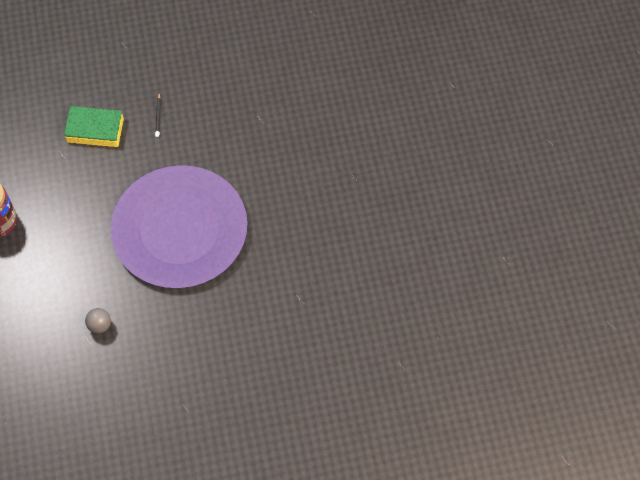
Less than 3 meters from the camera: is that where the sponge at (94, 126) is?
Yes

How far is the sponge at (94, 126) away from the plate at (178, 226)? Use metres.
0.25

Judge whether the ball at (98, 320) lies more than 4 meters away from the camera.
No

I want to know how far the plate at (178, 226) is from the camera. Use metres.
2.18

